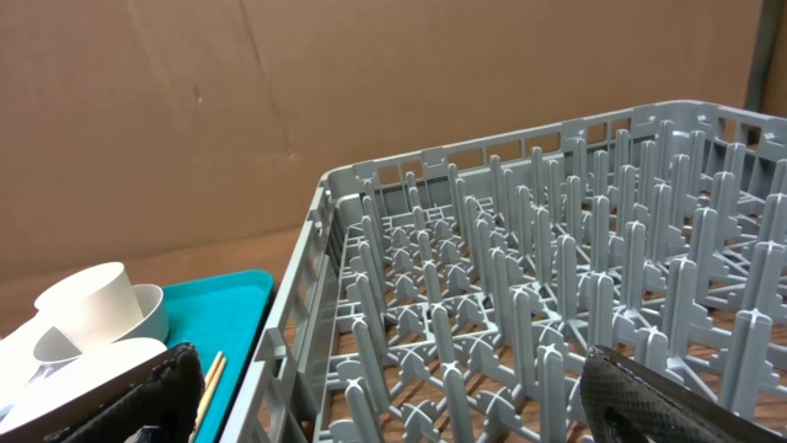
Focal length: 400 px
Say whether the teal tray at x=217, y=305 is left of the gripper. Yes.
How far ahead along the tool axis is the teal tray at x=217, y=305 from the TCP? 320 mm.
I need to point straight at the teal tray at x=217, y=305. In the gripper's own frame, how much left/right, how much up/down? Left: 211 mm, down: 222 mm.
